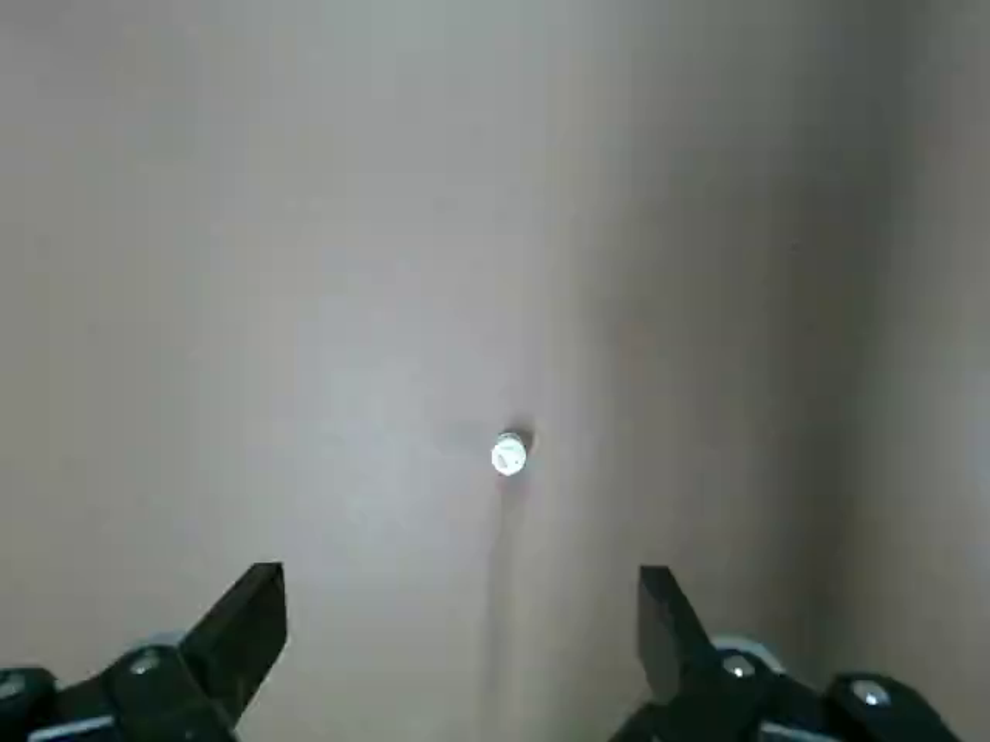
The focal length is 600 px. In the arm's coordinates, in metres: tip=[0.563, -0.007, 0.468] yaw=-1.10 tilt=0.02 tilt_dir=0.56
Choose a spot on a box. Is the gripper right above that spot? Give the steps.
Box: pixel (509, 456)
Spot straight below the gripper: (498, 381)
Gap right in the picture ≈ 0.012 m
Gap up in the picture ≈ -0.068 m
Picture right, in the arm's axes = (cos(yaw), sin(yaw)) = (cos(-1.10), sin(-1.10)) = (0.454, -0.891)
Picture up, in the arm's axes = (-sin(yaw), cos(yaw)) = (0.891, 0.454)
Move = gap right × picture right + gap up × picture up = 0.012 × (0.454, -0.891) + (-0.068) × (0.891, 0.454) = (-0.055, -0.042) m
Target = tip + move = (0.563, -0.007) + (-0.055, -0.042) = (0.508, -0.049) m
Length of the move = √((-0.055)² + (-0.042)²) = 0.069 m
Lined up (within 0.02 m)? 0.069 ≥ 0.02, so no
